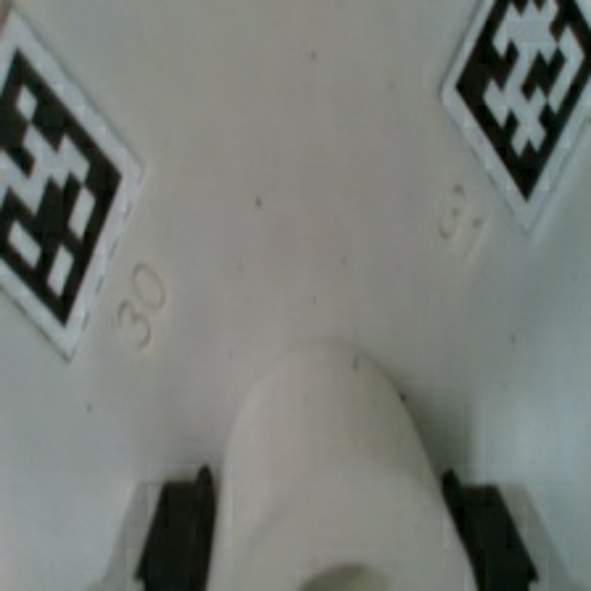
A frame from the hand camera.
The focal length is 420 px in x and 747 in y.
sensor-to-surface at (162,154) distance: 7.2 centimeters.
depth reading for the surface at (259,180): 7.4 centimeters.
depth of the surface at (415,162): 7.5 centimeters.
